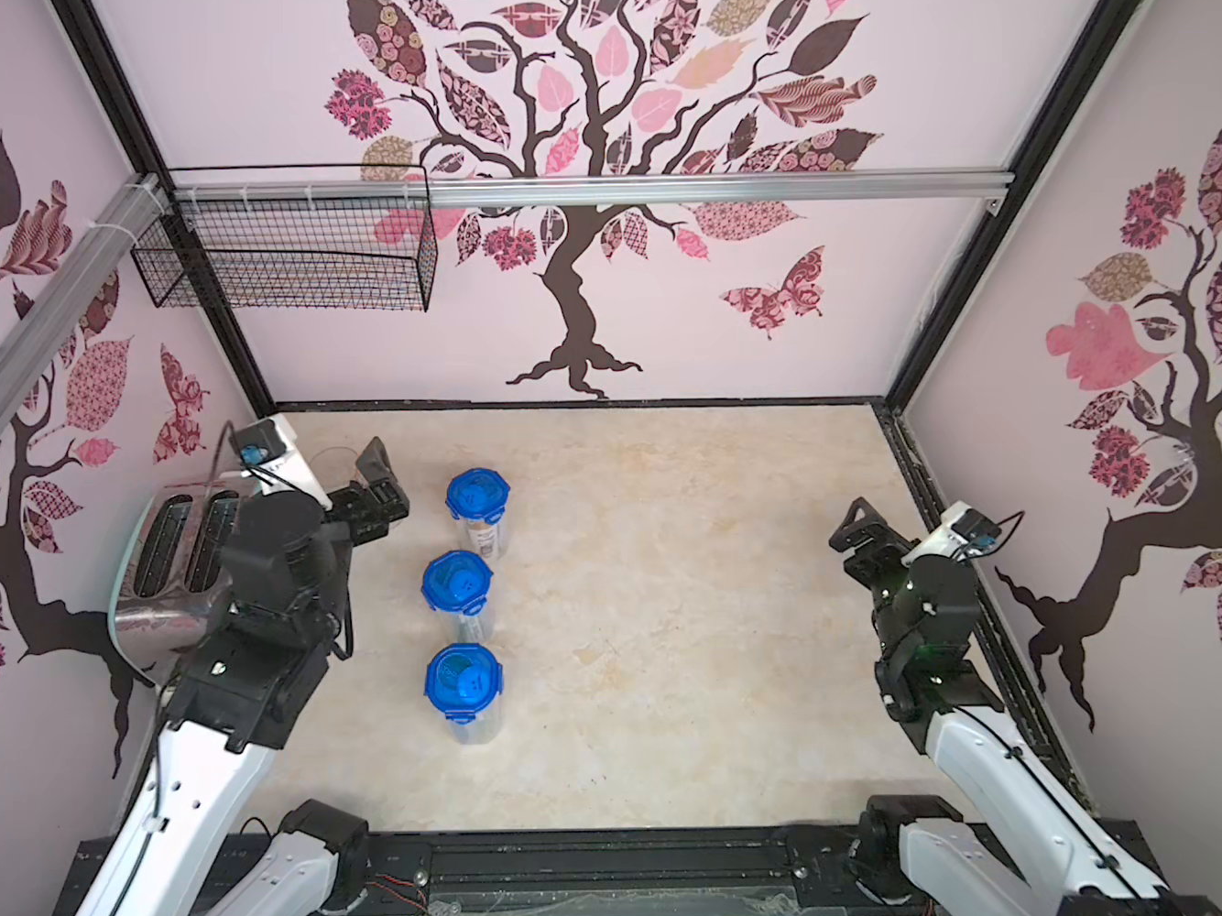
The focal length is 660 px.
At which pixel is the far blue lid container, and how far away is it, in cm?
(480, 498), 92.2 cm
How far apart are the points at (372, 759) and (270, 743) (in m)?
0.429
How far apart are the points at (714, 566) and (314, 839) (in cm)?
64.8
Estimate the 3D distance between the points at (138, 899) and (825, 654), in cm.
81.9
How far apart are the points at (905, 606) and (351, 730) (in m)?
0.679
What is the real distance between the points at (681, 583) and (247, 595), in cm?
67.3
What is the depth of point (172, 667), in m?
0.965
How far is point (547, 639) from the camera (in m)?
0.945
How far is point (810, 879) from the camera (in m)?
0.743
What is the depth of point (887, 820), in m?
0.669
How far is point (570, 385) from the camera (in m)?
1.254
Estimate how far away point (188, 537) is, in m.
0.834
